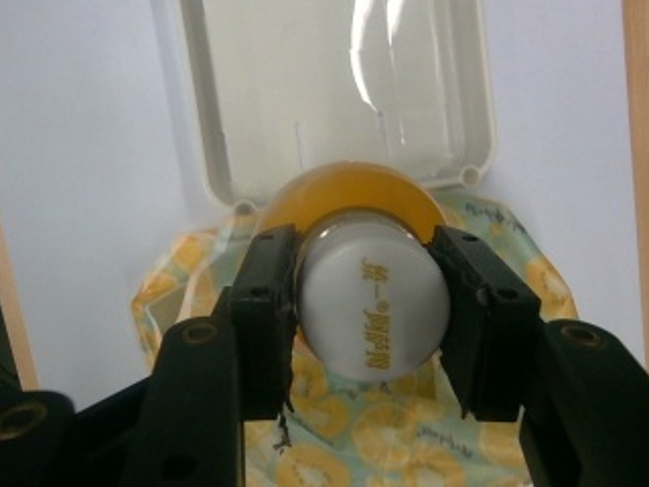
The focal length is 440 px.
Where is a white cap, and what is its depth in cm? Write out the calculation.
Pixel: (372, 301)
Opposite edges: (299, 297), (447, 297)
Size in pixels = 447 - 299 = 148 px
Actual size: about 3.0 cm
Depth = focal length * actual size / size in pixels = 440 * 3.0 / 148 = 8.9 cm
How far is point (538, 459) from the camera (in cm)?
7.0
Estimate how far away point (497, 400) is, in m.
0.082
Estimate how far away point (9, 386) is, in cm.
40.9
